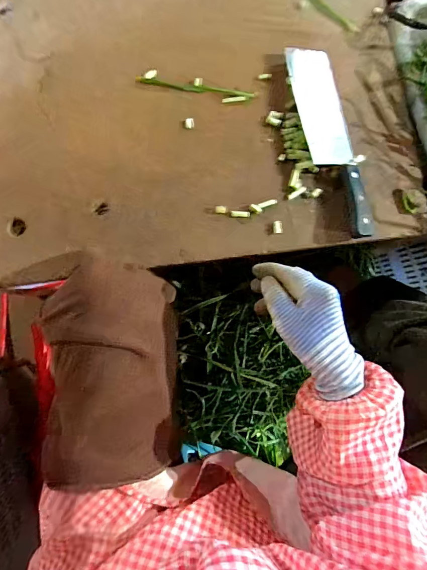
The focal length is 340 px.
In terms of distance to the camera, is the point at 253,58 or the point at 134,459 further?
the point at 253,58

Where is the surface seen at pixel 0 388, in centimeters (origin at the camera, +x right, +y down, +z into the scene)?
(-40.0, 19.5, 64.2)

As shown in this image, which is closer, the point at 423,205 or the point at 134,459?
the point at 134,459

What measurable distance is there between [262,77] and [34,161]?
31.6 cm

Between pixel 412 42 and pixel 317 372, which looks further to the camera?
pixel 412 42

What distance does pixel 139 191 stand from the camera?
425 millimetres

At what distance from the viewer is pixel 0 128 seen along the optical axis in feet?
1.356

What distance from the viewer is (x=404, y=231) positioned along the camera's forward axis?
0.478 metres

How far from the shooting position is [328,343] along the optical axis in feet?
1.065

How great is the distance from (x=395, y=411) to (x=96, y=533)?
0.302m

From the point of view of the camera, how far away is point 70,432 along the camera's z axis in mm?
322

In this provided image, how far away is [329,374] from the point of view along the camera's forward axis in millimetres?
327

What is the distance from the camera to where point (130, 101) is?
0.440 m

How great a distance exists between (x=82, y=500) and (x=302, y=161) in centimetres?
45.9

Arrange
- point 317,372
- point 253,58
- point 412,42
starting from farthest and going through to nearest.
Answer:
point 412,42 > point 253,58 > point 317,372

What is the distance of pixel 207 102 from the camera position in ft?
1.485

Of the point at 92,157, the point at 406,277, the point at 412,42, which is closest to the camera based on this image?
the point at 92,157

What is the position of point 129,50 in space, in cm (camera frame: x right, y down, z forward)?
(-11.0, -30.8, 44.9)

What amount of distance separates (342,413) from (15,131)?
478 millimetres

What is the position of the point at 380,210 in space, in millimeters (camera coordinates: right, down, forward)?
(233, -104, 479)

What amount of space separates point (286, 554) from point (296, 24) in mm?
624

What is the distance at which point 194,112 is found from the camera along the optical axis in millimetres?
449
